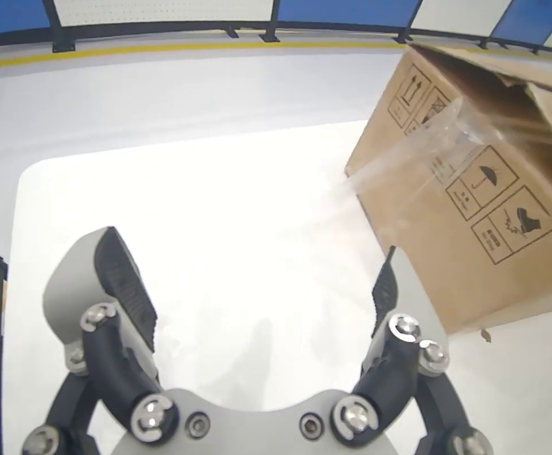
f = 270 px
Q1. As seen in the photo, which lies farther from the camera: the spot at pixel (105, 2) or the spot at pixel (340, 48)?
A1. It's the spot at pixel (340, 48).

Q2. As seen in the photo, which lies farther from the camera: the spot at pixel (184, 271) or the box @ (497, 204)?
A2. It's the spot at pixel (184, 271).

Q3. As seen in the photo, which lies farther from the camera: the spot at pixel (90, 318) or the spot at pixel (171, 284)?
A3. It's the spot at pixel (171, 284).

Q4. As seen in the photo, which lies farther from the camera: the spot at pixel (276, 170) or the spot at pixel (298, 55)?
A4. It's the spot at pixel (298, 55).

